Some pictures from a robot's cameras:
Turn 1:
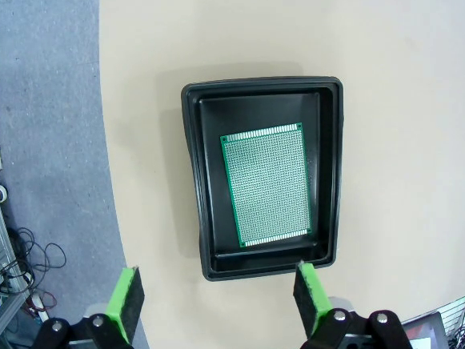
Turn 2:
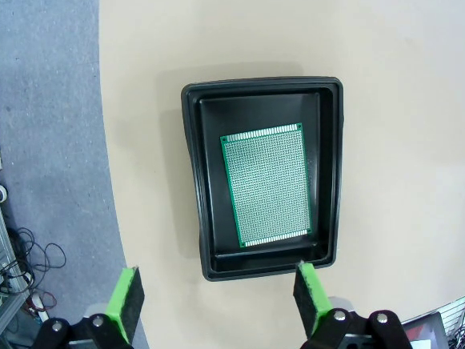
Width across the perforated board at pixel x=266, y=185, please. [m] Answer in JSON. {"estimate_m": 0.080}
